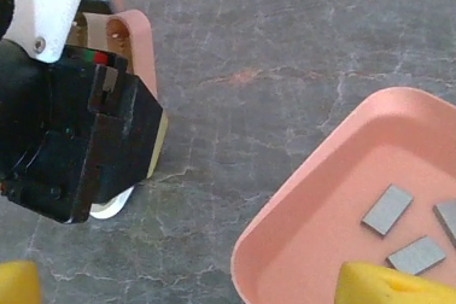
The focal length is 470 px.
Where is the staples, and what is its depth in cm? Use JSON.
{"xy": [420, 253], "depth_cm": 21.7}
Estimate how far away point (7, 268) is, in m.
0.085
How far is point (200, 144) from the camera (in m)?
0.283
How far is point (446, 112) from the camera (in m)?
0.219
